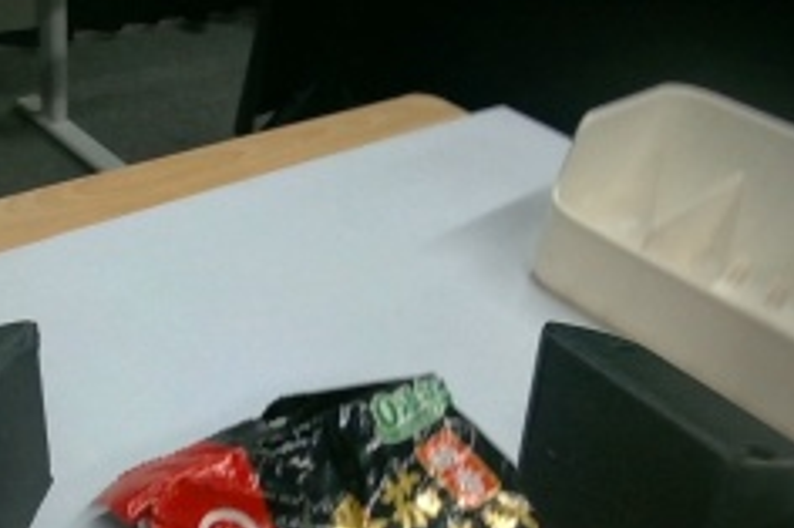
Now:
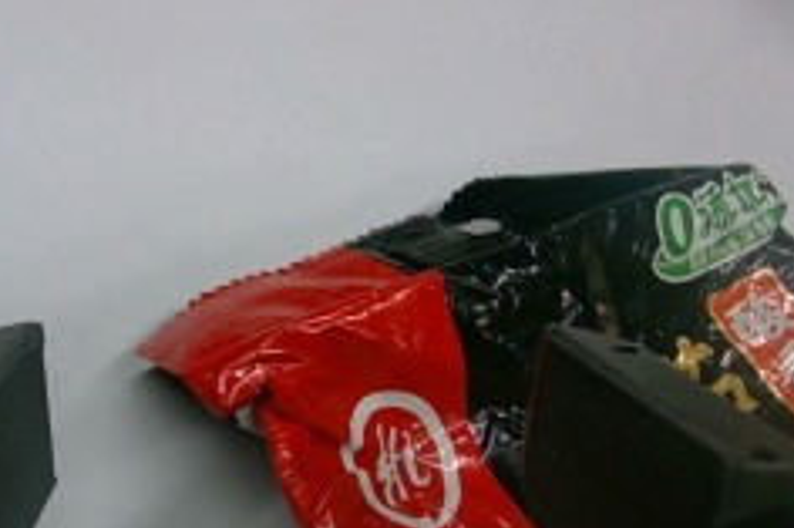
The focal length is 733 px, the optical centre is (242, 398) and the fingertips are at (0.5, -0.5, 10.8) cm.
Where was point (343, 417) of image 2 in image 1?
[195, 523]
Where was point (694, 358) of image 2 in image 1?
[408, 481]
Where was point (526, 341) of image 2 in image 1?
[302, 479]
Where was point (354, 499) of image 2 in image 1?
out of view
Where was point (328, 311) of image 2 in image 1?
[188, 468]
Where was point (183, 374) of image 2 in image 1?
[111, 510]
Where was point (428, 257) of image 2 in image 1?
[246, 439]
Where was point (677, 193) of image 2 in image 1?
[384, 393]
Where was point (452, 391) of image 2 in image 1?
[259, 508]
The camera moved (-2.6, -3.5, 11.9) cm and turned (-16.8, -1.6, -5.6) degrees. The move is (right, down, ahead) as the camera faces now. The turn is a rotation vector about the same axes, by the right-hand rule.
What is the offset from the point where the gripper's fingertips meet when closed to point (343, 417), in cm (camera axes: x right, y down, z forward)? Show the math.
In image 1: (195, 523)
Lens distortion: small
Without the rotation = (195, 523) rotated by (16.8, 1.6, 5.6) degrees = (214, 303)
Disparity in x = 214 − 343 = -129 px
Pixels from centre = 214 − 242 = -28 px
Depth = (focal length × move right − pixels from centre × move ahead) / disparity = (733 × (-2.6) − (-28) × 11.9) / (-129) = (-1905.8 − (-333.2)) / (-129) = -1572.6 / (-129) = 12.2 cm
Right of the camera = (x − centre x) × depth / focal length = (343 − 242) × 12.2 / 733 = 1.7 cm
Down from the camera = (y − centre y) × depth / focal length = (417 − 398) × 12.2 / 733 = 0.3 cm
Offset = (right, down, depth) − fingertips = (1.7, 0.3, 12.2) − (0.5, -0.5, 10.8) = (1.2, 0.8, 1.4) cm
If I closed now, would that point be between the fingertips? maybe
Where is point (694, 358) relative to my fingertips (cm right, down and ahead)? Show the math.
In image 1: (408, 481)
Lens distortion: small
Without the rotation = (408, 481) rotated by (16.8, 1.6, 5.6) degrees = (433, 282)
Disparity in x = 433 − 694 = -261 px
Pixels from centre = 433 − 242 = 191 px
Depth = (focal length × move right − pixels from centre × move ahead) / disparity = (733 × (-2.6) − 191 × 11.9) / (-261) = (-1905.8 − 2272.9) / (-261) = -4178.7 / (-261) = 16.0 cm
Right of the camera = (x − centre x) × depth / focal length = (694 − 242) × 16.0 / 733 = 9.9 cm
Down from the camera = (y − centre y) × depth / focal length = (358 − 398) × 16.0 / 733 = -0.9 cm
Offset = (right, down, depth) − fingertips = (9.9, -0.9, 16.0) − (0.5, -0.5, 10.8) = (9.4, -0.4, 5.2) cm
If I closed now, would that point be between the fingertips? no
